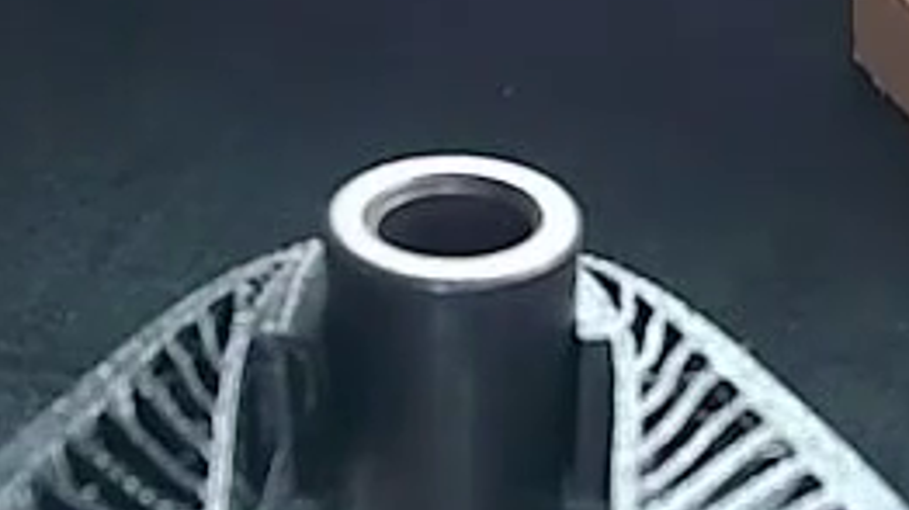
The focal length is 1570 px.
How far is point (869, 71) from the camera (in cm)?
39.2
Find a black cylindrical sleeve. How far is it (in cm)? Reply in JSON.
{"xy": [452, 438], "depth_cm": 12.0}
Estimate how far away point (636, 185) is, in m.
0.38
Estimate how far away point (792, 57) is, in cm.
41.2
